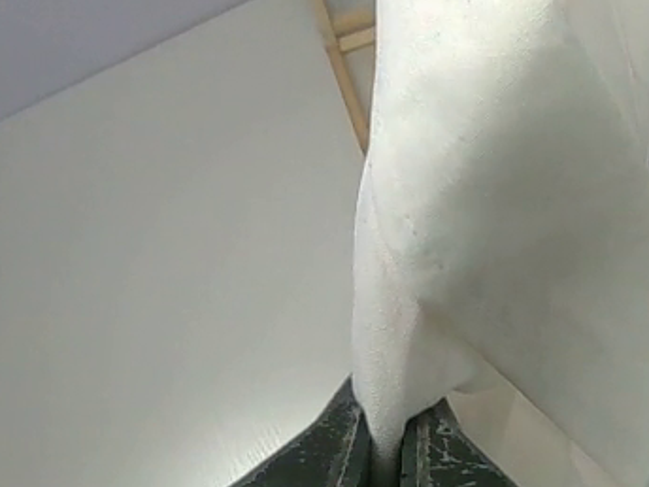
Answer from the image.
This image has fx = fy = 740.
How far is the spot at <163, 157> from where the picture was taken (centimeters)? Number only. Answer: 74.5
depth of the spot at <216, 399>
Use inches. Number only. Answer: 23.8
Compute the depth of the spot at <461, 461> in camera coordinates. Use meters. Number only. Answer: 0.090
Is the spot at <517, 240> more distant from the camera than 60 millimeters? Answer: yes
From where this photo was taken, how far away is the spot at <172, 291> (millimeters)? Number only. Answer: 666
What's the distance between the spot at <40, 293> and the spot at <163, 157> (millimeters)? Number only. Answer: 168
